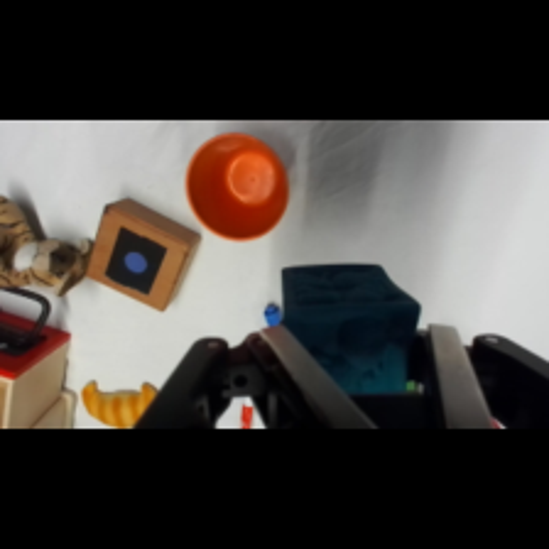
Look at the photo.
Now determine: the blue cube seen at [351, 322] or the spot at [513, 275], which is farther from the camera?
The spot at [513, 275]
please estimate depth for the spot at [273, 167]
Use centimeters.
28.7 cm
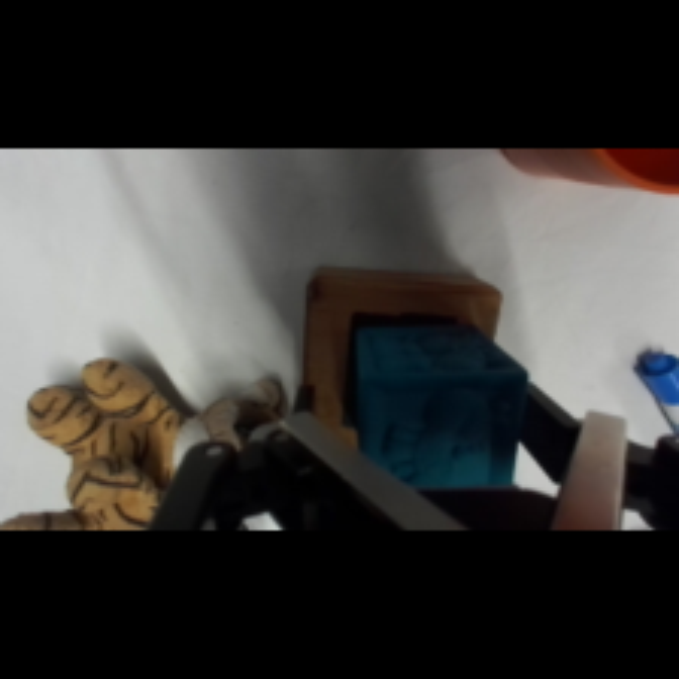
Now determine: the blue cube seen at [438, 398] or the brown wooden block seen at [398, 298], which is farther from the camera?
The brown wooden block
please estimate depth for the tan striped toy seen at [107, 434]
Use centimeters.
20.4 cm
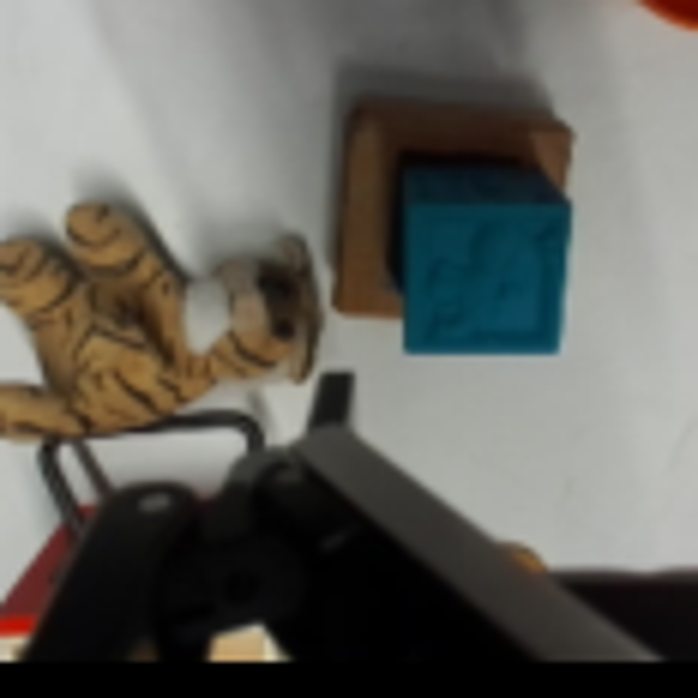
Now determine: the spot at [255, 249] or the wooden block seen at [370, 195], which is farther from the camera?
The spot at [255, 249]
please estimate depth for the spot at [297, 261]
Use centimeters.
32.4 cm
